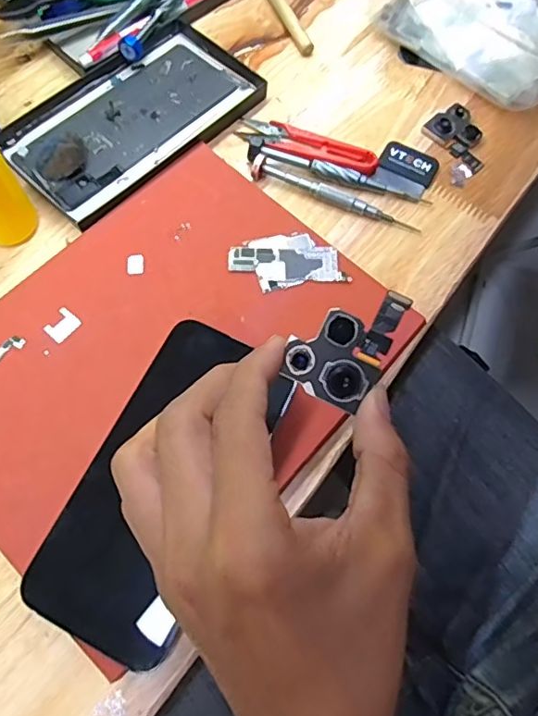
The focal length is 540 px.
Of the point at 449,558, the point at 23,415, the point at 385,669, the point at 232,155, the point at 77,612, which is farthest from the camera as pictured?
the point at 449,558

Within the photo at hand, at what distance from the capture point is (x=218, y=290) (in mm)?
330

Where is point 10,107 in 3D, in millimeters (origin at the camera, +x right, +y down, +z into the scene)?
(-187, -182, 377)

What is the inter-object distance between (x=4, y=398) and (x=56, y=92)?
0.231 meters

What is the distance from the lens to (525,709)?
371 mm

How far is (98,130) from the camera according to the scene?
0.367 m

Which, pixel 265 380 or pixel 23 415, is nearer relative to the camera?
pixel 265 380

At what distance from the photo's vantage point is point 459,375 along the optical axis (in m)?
0.491

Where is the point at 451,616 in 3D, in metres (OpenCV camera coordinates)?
(0.143, 0.200, 0.449)

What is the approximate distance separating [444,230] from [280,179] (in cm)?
11.6

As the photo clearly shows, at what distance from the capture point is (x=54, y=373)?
308 mm

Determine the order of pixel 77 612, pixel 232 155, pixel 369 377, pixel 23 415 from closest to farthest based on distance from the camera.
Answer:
1. pixel 369 377
2. pixel 77 612
3. pixel 23 415
4. pixel 232 155

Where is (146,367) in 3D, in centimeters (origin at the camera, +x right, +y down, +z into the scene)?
(-6.8, 0.5, 30.6)

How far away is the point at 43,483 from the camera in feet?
0.947

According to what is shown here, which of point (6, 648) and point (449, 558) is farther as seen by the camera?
point (449, 558)

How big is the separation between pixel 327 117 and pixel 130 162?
15.0cm

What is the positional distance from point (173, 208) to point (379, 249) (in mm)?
138

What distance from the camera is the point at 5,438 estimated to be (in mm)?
297

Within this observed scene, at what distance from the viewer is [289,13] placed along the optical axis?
15.89 inches

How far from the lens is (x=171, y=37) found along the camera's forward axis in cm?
39.6

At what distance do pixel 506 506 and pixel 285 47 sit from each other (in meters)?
0.403

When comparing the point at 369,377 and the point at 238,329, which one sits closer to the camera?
the point at 369,377

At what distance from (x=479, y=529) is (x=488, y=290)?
77.9 centimetres
